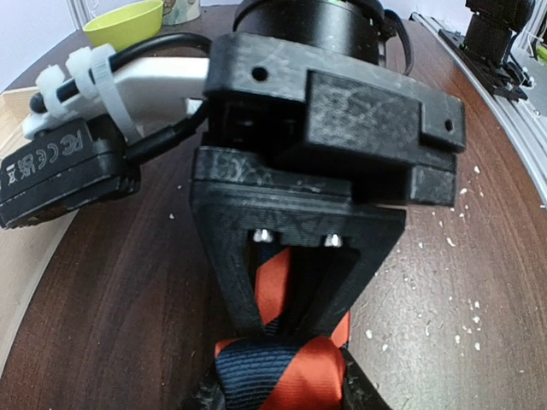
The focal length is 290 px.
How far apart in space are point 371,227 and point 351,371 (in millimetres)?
44

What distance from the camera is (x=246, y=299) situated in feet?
0.275

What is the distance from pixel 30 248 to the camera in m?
0.120

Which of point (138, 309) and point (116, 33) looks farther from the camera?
point (116, 33)

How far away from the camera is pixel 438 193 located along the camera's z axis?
0.063 m

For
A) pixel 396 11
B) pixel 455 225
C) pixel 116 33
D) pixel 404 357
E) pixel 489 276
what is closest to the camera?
pixel 404 357

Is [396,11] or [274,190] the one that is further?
[396,11]

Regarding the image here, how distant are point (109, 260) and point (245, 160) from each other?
11.6 cm

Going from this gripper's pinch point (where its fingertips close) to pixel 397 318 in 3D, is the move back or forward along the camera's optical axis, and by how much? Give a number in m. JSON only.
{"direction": "forward", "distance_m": 0.032}

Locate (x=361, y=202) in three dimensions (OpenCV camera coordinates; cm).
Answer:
(2.4, -0.4, 8.3)

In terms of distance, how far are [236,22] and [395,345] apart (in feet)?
0.492

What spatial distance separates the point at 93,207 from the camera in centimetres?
16.0

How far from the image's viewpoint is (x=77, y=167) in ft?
0.224

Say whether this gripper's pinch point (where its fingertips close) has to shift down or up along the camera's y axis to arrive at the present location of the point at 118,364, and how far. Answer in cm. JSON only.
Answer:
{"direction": "down", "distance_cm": 1.8}

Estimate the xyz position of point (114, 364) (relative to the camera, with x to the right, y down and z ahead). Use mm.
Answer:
(-79, 71, 108)

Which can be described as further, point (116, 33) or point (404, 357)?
point (116, 33)

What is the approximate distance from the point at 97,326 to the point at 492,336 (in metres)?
0.206

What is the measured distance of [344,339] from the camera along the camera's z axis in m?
0.103

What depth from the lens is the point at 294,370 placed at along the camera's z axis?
0.223 ft

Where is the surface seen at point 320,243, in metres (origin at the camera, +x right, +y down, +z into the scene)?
(0.011, 0.008, 0.083)

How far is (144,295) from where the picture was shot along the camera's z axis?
130 millimetres

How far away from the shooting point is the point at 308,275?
0.369 ft

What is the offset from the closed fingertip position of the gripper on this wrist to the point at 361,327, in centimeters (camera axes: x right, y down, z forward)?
(3.6, 0.0, 3.0)

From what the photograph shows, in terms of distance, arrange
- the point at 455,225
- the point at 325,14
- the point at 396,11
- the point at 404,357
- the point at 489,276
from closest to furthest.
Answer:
1. the point at 325,14
2. the point at 404,357
3. the point at 489,276
4. the point at 455,225
5. the point at 396,11

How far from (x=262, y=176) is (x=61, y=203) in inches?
2.44

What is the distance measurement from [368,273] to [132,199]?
14.5cm

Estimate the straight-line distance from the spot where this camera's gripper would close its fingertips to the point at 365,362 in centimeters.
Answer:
4.4
